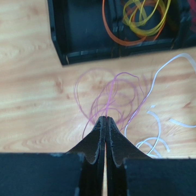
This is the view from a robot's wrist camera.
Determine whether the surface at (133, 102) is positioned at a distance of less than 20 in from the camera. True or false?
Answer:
true
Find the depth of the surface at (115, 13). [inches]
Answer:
12.1 in
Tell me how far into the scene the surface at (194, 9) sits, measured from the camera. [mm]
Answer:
372 mm
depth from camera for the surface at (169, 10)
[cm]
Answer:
33.9 cm
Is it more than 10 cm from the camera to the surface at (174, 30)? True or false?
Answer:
true
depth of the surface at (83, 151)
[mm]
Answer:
78 mm
